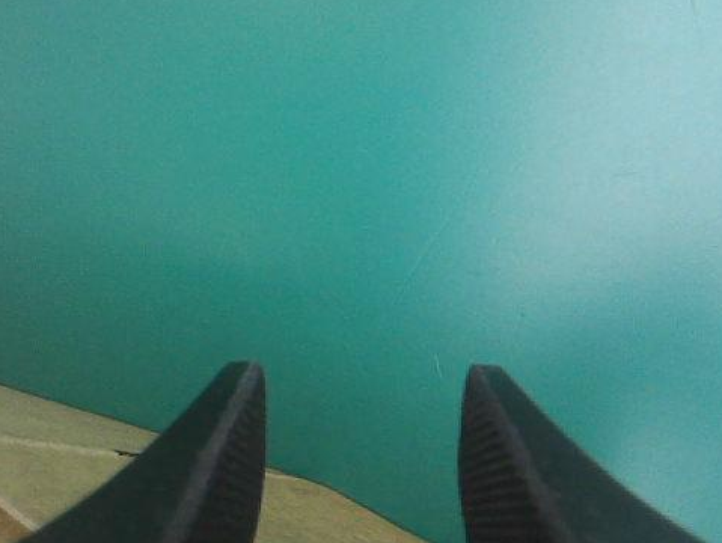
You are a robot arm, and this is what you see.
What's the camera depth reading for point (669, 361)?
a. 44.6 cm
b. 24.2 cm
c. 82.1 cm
b
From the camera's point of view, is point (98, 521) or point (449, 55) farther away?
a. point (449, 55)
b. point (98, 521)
a
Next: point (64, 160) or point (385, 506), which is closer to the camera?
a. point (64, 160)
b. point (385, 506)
b
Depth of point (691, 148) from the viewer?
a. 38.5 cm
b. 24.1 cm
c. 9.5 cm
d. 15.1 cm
b
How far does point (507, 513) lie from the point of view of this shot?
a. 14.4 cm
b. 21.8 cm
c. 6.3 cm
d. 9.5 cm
d
